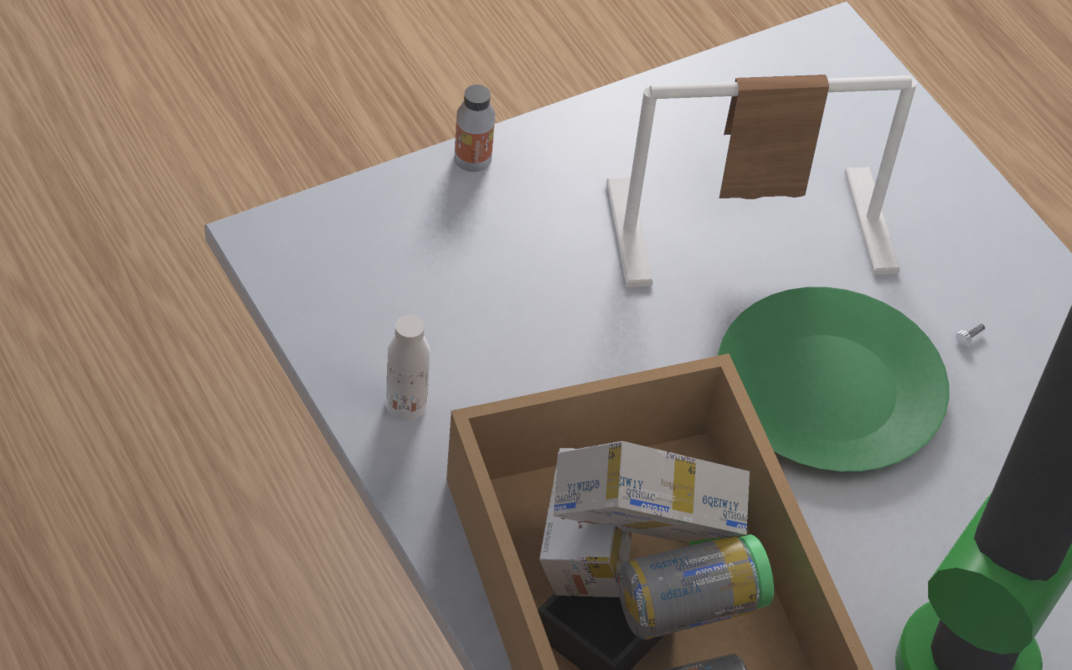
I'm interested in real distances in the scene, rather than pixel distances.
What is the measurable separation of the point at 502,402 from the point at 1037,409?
0.59 meters

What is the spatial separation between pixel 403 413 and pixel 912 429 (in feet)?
1.80

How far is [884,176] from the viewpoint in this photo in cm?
256.6

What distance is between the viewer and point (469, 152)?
8.599 feet

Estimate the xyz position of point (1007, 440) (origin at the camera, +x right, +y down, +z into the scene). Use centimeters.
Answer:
(51.2, 11.5, 245.1)

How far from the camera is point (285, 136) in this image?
11.832 ft

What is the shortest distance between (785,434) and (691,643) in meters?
0.28

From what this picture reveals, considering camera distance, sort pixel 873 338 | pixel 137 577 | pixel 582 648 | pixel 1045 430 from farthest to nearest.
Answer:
pixel 137 577 → pixel 873 338 → pixel 582 648 → pixel 1045 430

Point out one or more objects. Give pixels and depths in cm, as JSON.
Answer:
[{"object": "box", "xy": [651, 492], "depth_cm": 211.1}, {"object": "plate", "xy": [838, 378], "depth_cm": 248.5}]

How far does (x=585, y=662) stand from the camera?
2.21 metres

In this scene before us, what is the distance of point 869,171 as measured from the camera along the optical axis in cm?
267.6

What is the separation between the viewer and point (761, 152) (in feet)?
8.20

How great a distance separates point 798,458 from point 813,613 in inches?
9.07

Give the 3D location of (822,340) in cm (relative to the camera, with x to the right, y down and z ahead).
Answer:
(31.9, 0.6, 251.7)

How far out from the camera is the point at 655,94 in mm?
2417

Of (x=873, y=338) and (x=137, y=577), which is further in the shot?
(x=137, y=577)

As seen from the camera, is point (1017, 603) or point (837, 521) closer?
point (1017, 603)

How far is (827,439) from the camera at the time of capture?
7.974 ft
